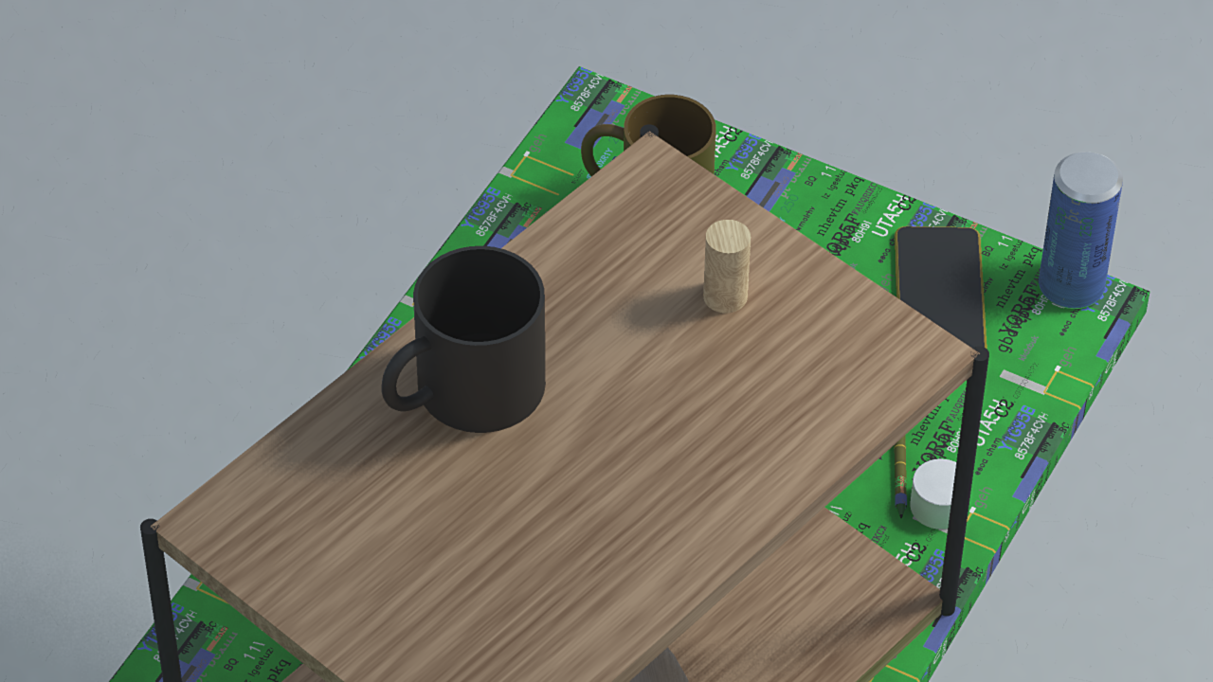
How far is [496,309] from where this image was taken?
2.499 metres

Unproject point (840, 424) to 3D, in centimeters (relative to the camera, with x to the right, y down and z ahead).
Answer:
(15.7, 5.6, 247.7)

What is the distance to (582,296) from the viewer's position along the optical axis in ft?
8.361

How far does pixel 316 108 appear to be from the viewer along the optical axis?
4.256m

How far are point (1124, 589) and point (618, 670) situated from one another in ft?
5.143

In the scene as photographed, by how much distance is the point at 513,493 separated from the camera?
2437 mm

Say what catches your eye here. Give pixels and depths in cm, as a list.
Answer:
- mug [475, 341]: 251.6 cm
- cylinder [727, 266]: 250.2 cm

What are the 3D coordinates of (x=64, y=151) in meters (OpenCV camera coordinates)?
(-0.619, -0.217, 4.210)

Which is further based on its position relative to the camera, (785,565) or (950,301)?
(950,301)

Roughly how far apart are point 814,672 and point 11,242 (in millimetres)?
1686

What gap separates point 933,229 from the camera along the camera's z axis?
2978 mm

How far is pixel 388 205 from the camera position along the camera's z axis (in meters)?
4.160

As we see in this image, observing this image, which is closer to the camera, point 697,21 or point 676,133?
point 676,133

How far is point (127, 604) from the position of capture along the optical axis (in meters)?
3.800

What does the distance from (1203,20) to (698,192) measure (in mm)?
1880

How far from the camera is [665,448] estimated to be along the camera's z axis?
2462mm

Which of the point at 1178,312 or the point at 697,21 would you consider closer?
the point at 1178,312

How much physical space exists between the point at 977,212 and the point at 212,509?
6.156 ft
